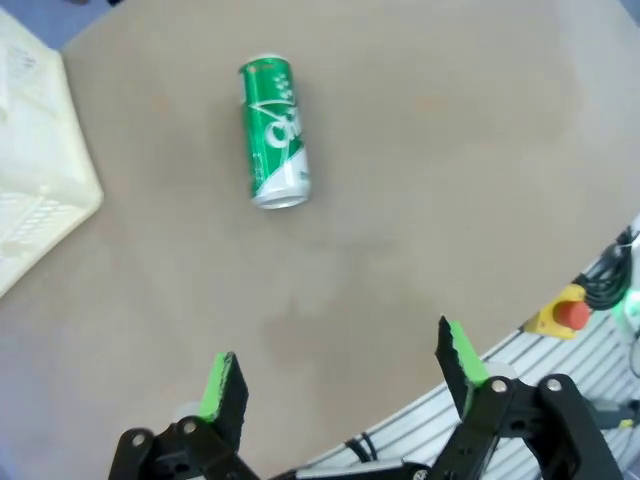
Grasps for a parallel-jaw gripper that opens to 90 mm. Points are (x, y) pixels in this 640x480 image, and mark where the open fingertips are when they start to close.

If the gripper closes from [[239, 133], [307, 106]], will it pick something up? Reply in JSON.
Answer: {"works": true}

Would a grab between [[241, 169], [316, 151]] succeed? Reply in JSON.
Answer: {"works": true}

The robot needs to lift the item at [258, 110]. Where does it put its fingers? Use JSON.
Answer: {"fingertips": [[238, 141], [312, 128]]}

